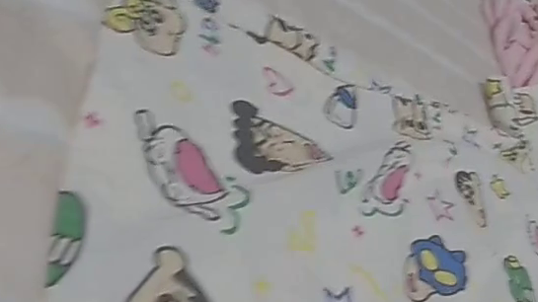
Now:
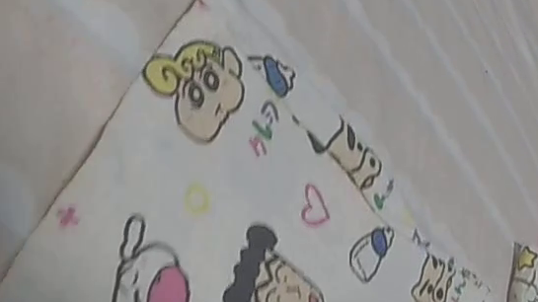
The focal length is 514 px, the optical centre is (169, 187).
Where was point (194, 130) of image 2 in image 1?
[158, 49]
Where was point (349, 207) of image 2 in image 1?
[307, 77]
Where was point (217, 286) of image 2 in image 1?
[225, 148]
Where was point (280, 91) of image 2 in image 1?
[212, 9]
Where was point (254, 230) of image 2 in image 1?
[236, 105]
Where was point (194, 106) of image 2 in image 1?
[151, 34]
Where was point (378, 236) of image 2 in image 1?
[343, 93]
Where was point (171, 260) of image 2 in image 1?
[181, 135]
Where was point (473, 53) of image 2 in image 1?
out of view
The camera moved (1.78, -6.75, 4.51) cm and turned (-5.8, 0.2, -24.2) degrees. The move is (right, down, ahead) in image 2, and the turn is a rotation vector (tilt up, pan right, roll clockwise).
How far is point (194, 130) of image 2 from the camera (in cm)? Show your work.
Same point in image 1: (158, 49)
Lens distortion: small
Without the rotation = (158, 49) rotated by (5.8, -0.2, 24.2) degrees = (226, 1)
Shift in y = 1 - 130 = -129 px
Pixels from centre = 1 - 187 = -186 px
Depth = (focal length · move down - pixels from centre · move ahead) / shift = (514 · (-6.75) - (-186) · 4.51) / (-129) = (-3469.5 - (-838.86)) / (-129) = -2630.64 / (-129) = 20.4 cm
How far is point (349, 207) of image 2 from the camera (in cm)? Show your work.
Same point in image 1: (307, 77)
Lens distortion: too large to triangulate
Depth ≈ 25.8 cm
